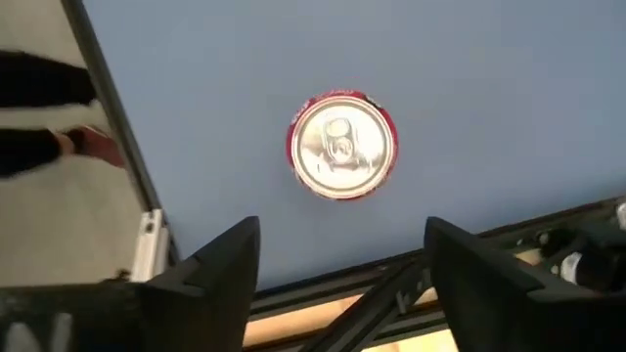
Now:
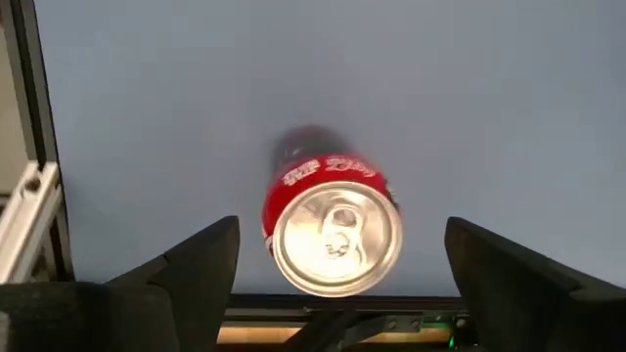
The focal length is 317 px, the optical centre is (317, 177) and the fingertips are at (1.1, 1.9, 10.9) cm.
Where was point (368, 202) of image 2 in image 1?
[352, 110]
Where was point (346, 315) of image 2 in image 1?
[418, 262]
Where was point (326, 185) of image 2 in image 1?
[317, 110]
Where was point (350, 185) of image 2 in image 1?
[334, 103]
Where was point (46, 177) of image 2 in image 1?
[155, 219]
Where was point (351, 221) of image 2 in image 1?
[346, 129]
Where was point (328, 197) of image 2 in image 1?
[323, 119]
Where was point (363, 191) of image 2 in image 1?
[345, 103]
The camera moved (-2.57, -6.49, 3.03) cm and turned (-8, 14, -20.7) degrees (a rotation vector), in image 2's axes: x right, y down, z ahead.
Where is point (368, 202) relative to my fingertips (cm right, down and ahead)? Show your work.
Match in image 1: (352, 110)
Lens distortion: small
Without the rotation = (352, 110) rotated by (8, -14, 20.7) degrees = (306, 67)
Disparity in y = 67 - 202 = -135 px
Pixels from centre = 67 - 177 = -110 px
Depth = (focal length * move down - pixels from centre * move ahead) / disparity = (317 * (-6.49) - (-110) * 3.03) / (-135) = (-2057.33 - (-333.3)) / (-135) = -1724.03 / (-135) = 12.8 cm
Right of the camera = (x - centre x) * depth / focal length = (368 - 317) * 12.8 / 317 = 2.1 cm
Down from the camera = (y - centre y) * depth / focal length = (202 - 177) * 12.8 / 317 = 1.0 cm
From the fingertips = (right, down, depth) - fingertips = (2.1, 1.0, 12.8) - (1.1, 1.9, 10.9) = (1.0, -0.9, 1.9) cm
Between the fingers? no
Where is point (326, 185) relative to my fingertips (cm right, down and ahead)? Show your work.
Match in image 1: (317, 110)
Lens distortion: small
Without the rotation = (317, 110) rotated by (8, -14, 20.7) degrees = (272, 51)
Disparity in y = 51 - 185 = -134 px
Pixels from centre = 51 - 177 = -126 px
Depth = (focal length * move down - pixels from centre * move ahead) / disparity = (317 * (-6.49) - (-126) * 3.03) / (-134) = (-2057.33 - (-381.78)) / (-134) = -1675.55 / (-134) = 12.5 cm
Right of the camera = (x - centre x) * depth / focal length = (326 - 317) * 12.5 / 317 = 0.4 cm
Down from the camera = (y - centre y) * depth / focal length = (185 - 177) * 12.5 / 317 = 0.3 cm
From the fingertips = (right, down, depth) - fingertips = (0.4, 0.3, 12.5) - (1.1, 1.9, 10.9) = (-0.7, -1.6, 1.6) cm
Between the fingers? no
